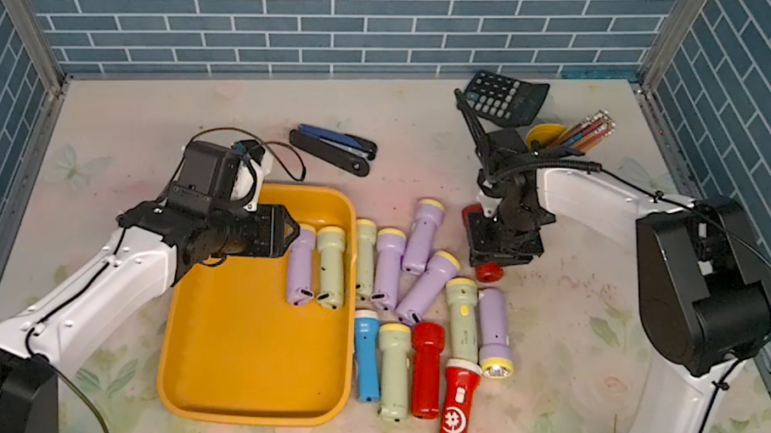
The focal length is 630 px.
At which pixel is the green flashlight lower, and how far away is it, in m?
(394, 339), 0.855 m
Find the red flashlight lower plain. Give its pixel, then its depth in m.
(426, 355), 0.860 m
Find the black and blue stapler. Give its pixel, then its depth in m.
(351, 153), 1.101 m
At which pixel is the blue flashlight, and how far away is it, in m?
(368, 323), 0.881 m
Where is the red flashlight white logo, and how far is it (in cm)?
(461, 383), 83.1 cm
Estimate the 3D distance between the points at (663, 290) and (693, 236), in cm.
7.5
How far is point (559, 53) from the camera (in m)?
1.245
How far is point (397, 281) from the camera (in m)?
0.940
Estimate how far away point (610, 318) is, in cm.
93.2
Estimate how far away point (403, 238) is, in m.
0.977
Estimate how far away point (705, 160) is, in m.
1.116
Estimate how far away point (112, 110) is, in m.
1.199
